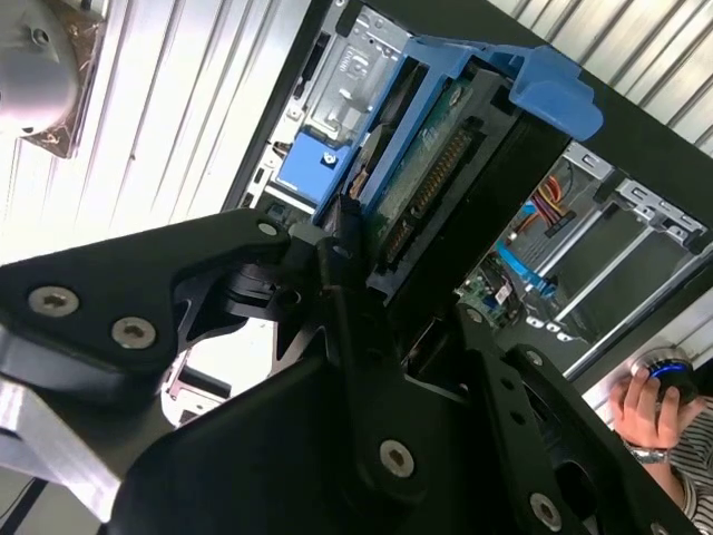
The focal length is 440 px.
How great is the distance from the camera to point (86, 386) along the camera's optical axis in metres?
0.062

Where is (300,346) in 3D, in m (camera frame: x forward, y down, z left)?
(0.101, 0.018, 0.012)

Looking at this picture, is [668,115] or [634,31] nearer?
[634,31]

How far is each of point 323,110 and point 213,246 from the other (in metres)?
0.228

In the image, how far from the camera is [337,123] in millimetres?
301

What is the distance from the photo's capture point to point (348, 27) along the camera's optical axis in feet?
0.882

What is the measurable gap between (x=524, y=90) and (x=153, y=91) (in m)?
0.466

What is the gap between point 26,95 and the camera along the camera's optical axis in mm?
400

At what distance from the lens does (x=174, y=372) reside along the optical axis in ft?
1.413

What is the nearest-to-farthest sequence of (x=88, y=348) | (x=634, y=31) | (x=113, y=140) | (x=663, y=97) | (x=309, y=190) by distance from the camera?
(x=88, y=348), (x=309, y=190), (x=634, y=31), (x=663, y=97), (x=113, y=140)

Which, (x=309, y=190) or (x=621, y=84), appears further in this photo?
(x=621, y=84)

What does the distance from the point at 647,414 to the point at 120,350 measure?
2.263ft

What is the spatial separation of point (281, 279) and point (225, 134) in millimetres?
417

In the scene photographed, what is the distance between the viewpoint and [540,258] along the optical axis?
0.386 meters

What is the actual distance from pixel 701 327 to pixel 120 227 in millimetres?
757

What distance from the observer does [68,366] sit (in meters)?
0.061

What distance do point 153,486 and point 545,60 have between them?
108 mm

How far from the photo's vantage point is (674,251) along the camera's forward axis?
36.9cm

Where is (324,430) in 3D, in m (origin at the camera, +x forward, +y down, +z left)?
(0.072, 0.027, 0.005)

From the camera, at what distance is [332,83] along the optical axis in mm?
288

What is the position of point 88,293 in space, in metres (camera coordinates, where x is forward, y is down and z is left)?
(0.070, 0.004, 0.042)

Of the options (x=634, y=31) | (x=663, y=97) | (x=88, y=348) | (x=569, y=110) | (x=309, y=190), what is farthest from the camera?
(x=663, y=97)

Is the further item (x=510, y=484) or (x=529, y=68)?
(x=529, y=68)
